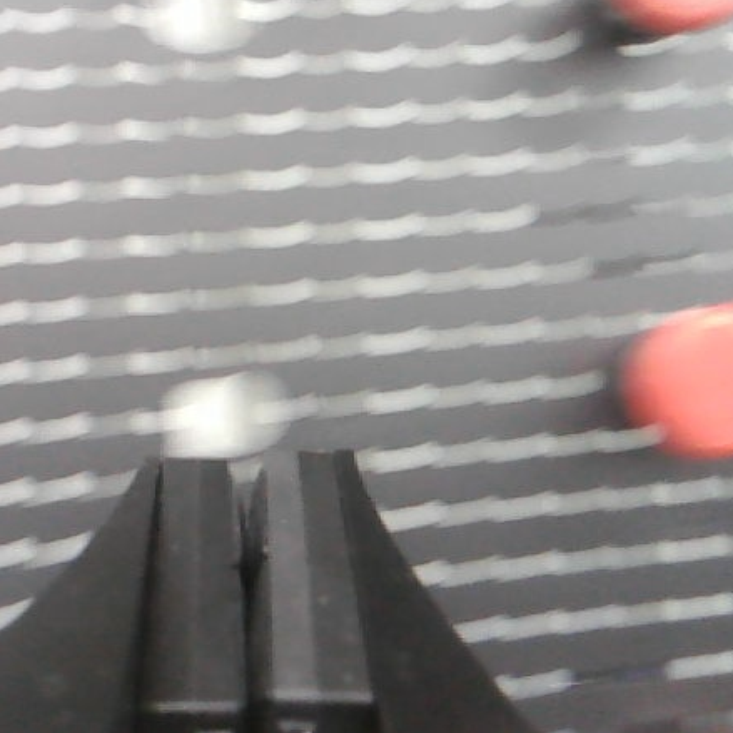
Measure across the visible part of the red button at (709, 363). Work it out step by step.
Physical size: about 3.7 cm
Edges: (709, 308), (709, 456)
Size in the image = 456 - 308 = 148 px
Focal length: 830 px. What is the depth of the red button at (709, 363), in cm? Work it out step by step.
Distance from the camera = focal length * physical size / size in the image = 830 * 3.7 / 148 = 20.8 cm
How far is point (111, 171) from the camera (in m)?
0.230
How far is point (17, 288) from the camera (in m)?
0.230
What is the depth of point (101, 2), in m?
0.229
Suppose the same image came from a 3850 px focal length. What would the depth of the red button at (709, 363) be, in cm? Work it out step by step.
Distance from the camera = focal length * physical size / size in the image = 3850 * 3.7 / 148 = 96.2 cm
